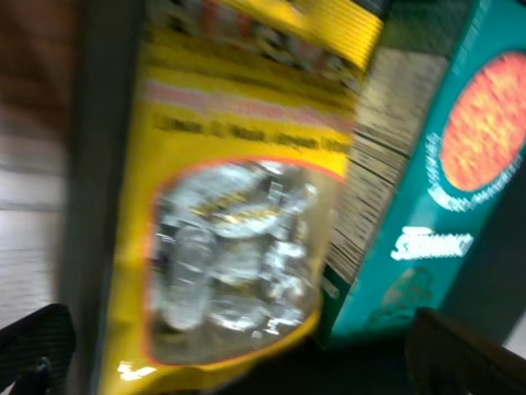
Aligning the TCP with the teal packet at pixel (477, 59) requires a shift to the right.
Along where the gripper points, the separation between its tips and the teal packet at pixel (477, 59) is 3 inches.
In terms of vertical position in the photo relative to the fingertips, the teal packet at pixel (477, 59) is further up.
